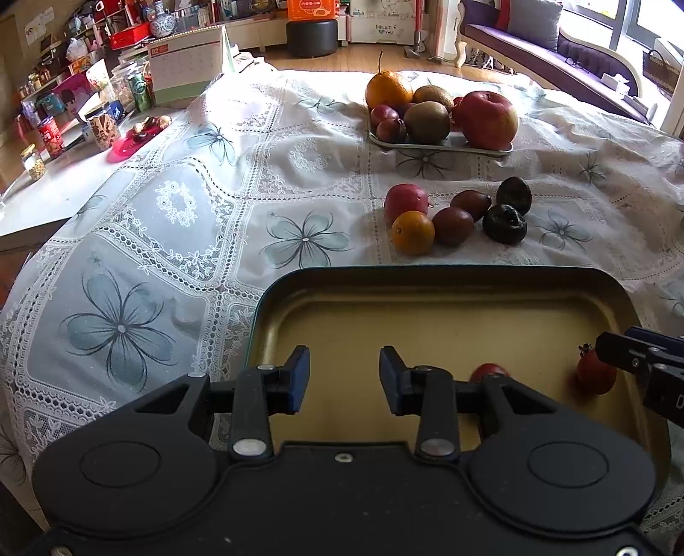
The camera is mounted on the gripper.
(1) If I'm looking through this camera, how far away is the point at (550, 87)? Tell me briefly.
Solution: It's roughly 1.075 m from the lens.
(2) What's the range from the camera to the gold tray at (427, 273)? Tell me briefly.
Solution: Looks like 0.230 m.
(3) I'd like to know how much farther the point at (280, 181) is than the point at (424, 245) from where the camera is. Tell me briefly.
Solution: Roughly 0.072 m farther from the camera.
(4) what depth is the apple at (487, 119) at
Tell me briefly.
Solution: 0.306 m from the camera.
